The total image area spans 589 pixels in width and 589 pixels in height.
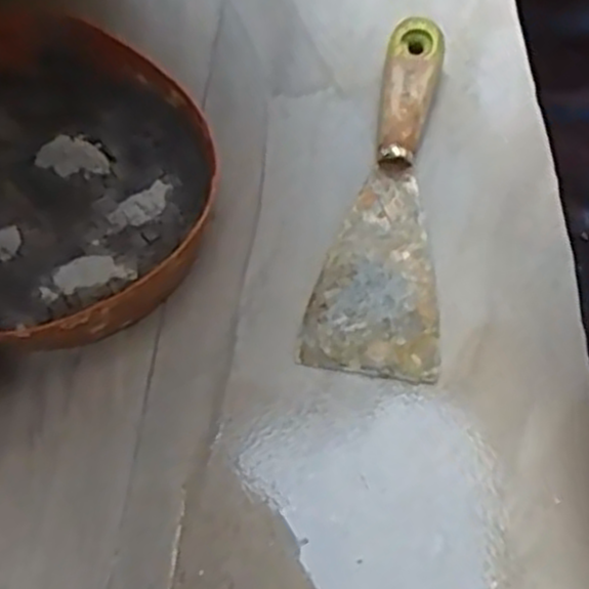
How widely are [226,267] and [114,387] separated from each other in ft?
0.279

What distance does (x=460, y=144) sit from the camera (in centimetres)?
45.1

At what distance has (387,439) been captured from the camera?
378mm

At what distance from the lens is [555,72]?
0.282 m

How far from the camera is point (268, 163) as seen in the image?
45.0 cm

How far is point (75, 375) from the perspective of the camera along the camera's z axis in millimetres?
402

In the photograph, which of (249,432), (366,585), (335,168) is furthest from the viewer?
(335,168)

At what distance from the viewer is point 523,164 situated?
17.40 inches

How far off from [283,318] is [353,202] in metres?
0.074

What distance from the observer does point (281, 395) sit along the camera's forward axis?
39.2 centimetres

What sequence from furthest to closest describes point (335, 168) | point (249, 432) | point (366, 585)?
point (335, 168), point (249, 432), point (366, 585)

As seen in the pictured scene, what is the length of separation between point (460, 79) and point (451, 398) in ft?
0.634

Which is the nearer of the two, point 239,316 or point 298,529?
point 298,529

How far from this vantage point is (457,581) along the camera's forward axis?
0.347 meters

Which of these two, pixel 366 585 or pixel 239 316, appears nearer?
pixel 366 585

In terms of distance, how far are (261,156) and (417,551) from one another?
0.749 ft

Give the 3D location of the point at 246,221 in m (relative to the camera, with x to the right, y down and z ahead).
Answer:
(-0.025, -0.038, 0.435)

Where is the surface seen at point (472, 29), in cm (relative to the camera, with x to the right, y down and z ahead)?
(10.5, -15.5, 48.7)

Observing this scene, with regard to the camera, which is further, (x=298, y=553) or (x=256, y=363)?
(x=256, y=363)

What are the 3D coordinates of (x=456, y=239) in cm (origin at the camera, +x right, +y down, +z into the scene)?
(8.6, -2.8, 42.6)

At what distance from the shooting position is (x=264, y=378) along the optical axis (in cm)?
39.6

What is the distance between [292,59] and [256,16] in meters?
0.038

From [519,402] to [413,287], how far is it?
3.06 inches
